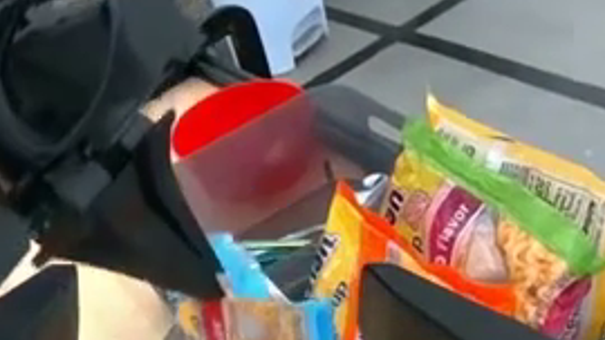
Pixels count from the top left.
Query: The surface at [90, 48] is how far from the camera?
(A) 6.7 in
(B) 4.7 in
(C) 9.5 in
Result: C
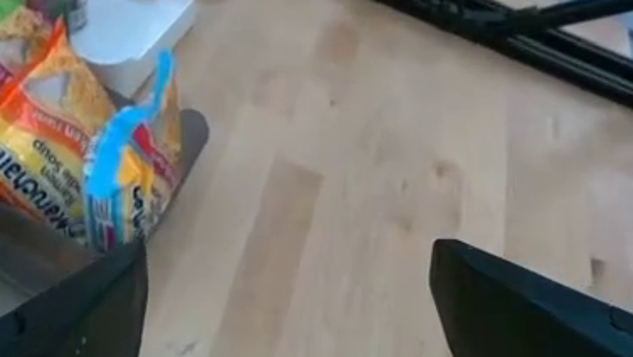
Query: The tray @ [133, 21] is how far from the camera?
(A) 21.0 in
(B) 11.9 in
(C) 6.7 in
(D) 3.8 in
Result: A
